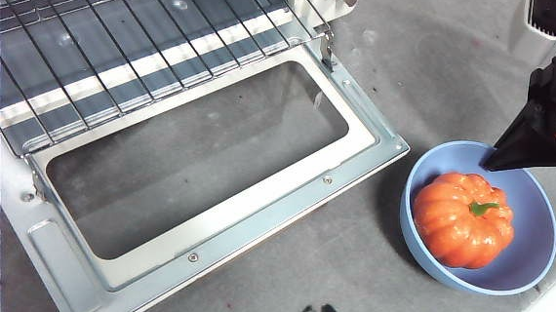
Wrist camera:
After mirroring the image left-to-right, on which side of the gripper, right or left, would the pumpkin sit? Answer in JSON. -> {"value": "left"}
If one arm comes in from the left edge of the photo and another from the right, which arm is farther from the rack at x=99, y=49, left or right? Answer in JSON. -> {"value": "right"}
